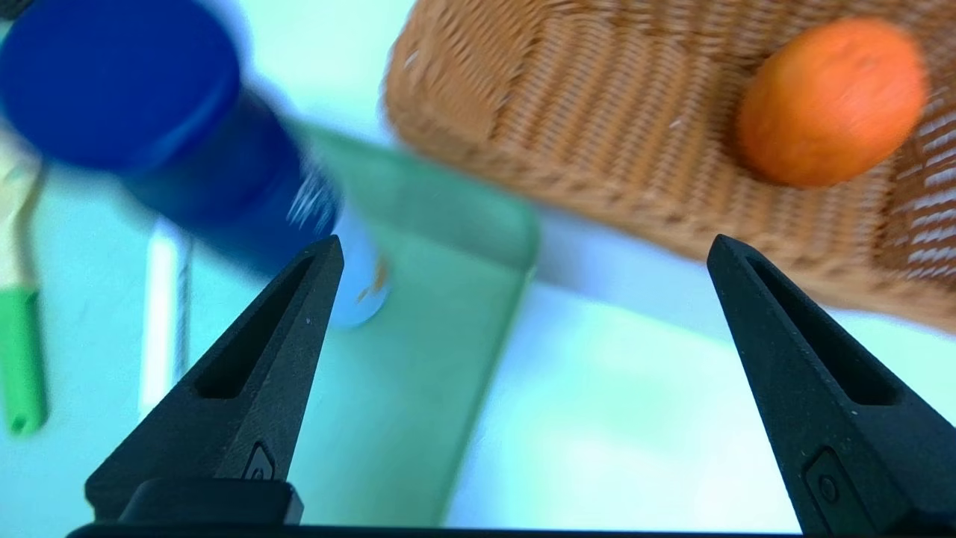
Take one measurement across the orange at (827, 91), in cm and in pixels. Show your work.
Real size ≈ 7.2 cm
Edge pixels: (807, 31), (856, 176)
Apparent size = √((856 − 807)² + (176 − 31)²) = 153 px
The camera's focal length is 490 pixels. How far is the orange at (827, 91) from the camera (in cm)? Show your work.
Depth = focal length × real size / apparent size = 490 × 7.2 / 153 = 23.1 cm
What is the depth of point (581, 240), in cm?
27.8
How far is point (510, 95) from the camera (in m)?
0.291
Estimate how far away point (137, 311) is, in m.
0.261
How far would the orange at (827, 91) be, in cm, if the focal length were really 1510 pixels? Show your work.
Depth = focal length × real size / apparent size = 1510 × 7.2 / 153 = 71.1 cm
